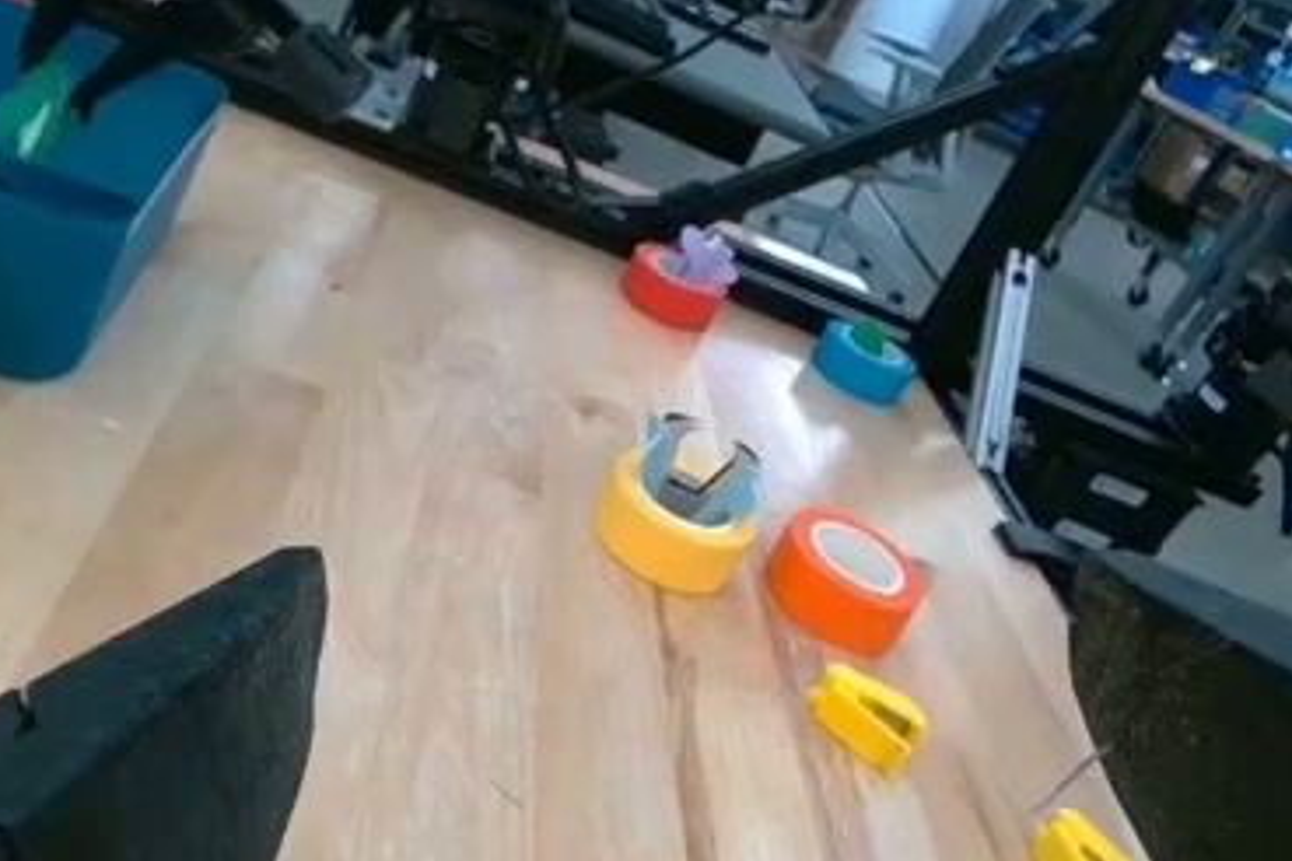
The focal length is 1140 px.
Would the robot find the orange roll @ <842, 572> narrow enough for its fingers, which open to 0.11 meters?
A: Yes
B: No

A

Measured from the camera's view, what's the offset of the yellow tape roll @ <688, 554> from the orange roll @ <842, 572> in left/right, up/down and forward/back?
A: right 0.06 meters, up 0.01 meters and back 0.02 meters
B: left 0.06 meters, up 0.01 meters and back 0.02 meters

B

